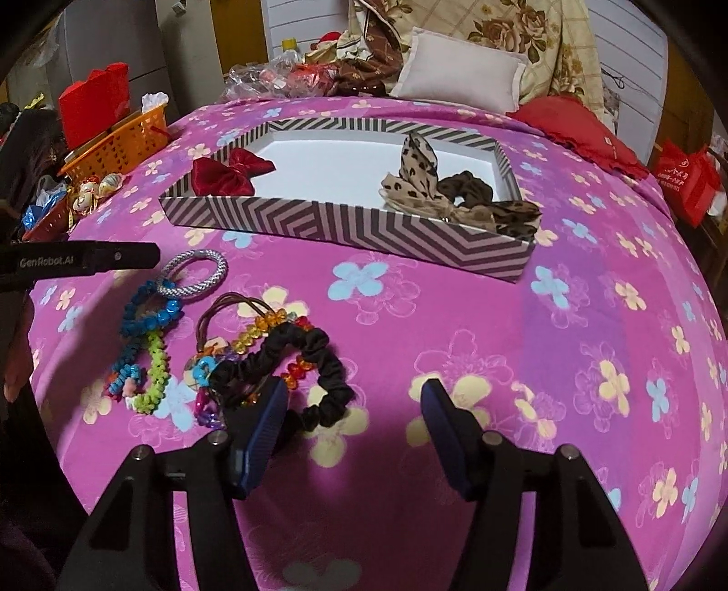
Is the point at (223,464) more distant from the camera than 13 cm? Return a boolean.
False
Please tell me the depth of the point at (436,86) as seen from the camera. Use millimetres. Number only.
619
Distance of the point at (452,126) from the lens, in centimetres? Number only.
39.7
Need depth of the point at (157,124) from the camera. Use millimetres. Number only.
443
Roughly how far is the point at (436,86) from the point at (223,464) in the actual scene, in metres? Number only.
0.967
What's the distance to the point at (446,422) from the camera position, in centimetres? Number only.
8.0
